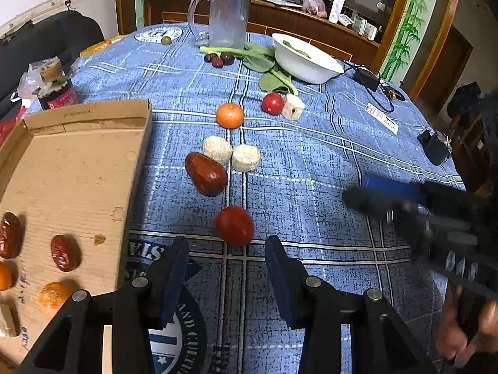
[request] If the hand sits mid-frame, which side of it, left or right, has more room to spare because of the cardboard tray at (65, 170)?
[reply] right
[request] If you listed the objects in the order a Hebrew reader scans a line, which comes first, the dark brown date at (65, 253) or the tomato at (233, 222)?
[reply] the tomato
